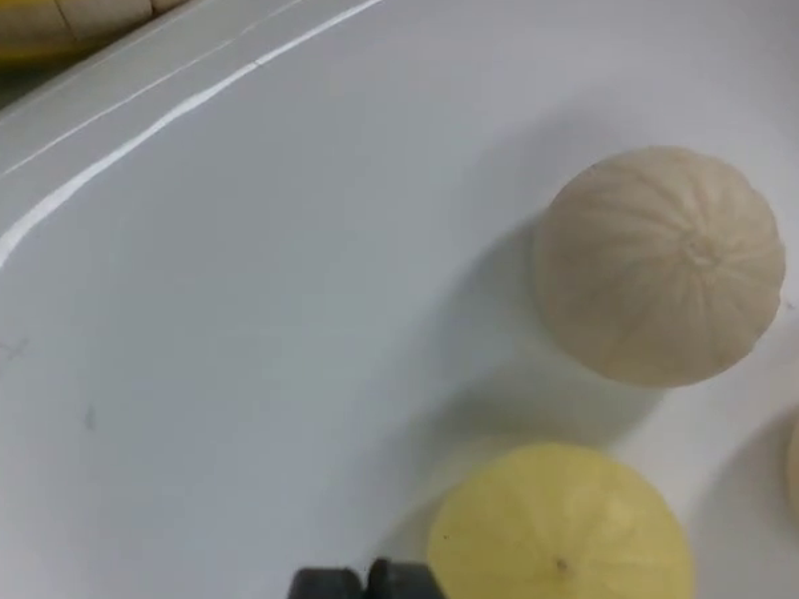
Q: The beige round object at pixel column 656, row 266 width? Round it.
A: 0.05 meters
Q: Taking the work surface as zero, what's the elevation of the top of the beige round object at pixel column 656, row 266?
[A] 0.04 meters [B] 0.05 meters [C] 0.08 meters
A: B
